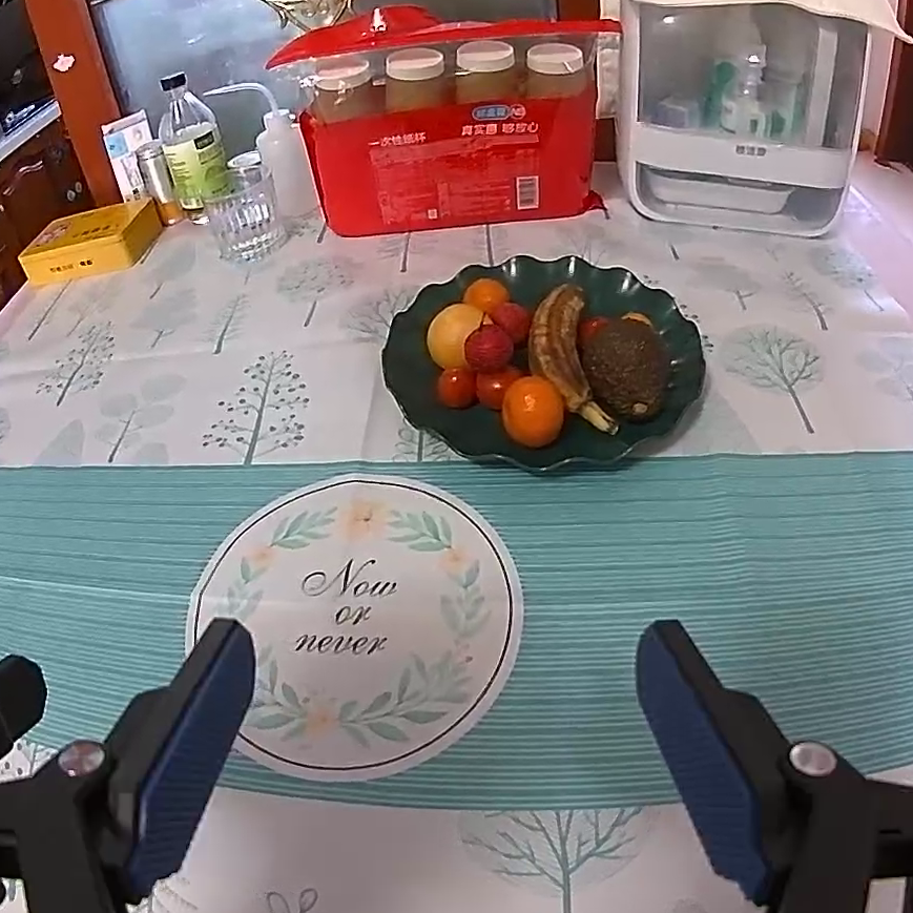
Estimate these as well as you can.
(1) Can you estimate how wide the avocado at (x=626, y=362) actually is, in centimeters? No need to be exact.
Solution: 6 cm
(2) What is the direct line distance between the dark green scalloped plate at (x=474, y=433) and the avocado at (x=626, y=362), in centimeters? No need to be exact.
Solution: 11 cm
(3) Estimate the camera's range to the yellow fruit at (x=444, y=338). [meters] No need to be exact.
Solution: 0.46 m
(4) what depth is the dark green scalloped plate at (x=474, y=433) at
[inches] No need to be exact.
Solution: 17 in
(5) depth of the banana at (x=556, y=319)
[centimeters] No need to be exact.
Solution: 46 cm
